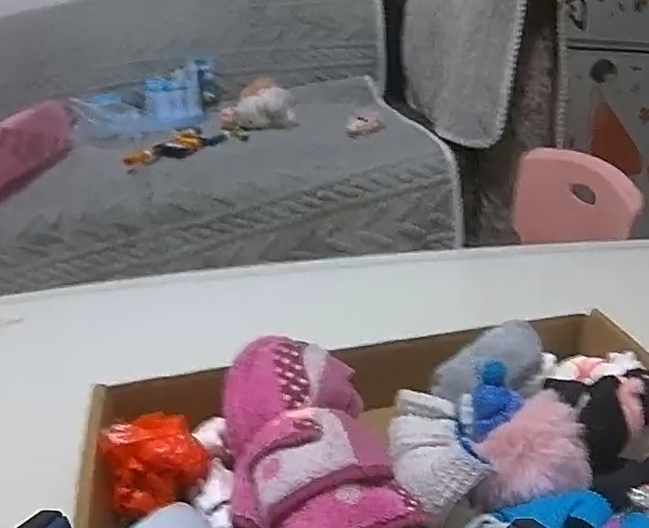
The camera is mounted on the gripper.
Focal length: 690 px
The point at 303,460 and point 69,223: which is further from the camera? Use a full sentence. Of the point at 303,460 and point 69,223, the one with the larger depth is point 69,223.
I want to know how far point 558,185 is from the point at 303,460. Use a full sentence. Going straight from point 558,185 to the point at 303,460 covers 81.7 centimeters.
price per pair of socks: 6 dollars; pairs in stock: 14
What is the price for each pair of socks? 6 dollars
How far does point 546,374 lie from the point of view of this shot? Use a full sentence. The picture puts point 546,374 at a depth of 41.0 centimeters.
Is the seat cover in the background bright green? No, the cover is grey.
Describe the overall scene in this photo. A cardboard box filled with soft, colorful items sits on a white table in the foreground. Behind the table is a sofa with a grey cover and several small objects scattered on it. A light pink chair stands to the right.
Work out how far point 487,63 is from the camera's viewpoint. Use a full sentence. The distance from the camera to point 487,63 is 118.4 centimeters.
